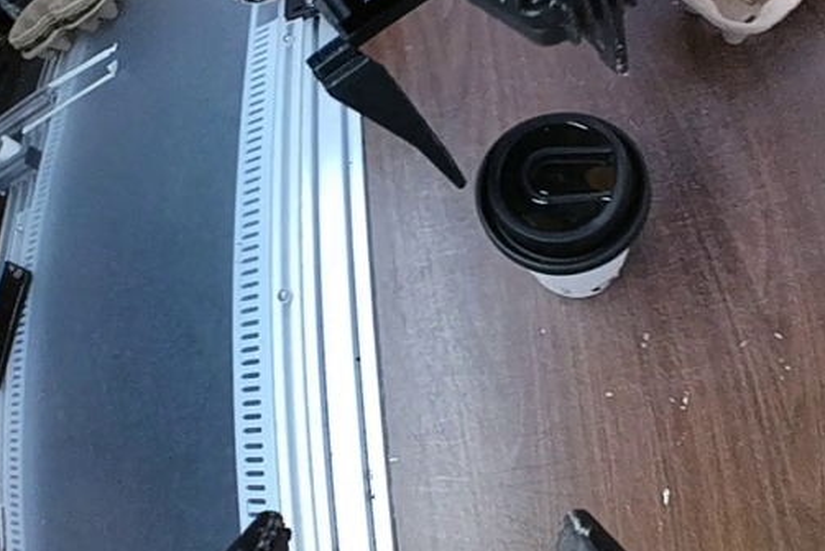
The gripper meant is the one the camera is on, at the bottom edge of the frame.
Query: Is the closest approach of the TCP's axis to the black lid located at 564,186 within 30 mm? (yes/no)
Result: no
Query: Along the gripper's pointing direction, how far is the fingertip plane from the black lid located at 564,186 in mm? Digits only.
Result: 189
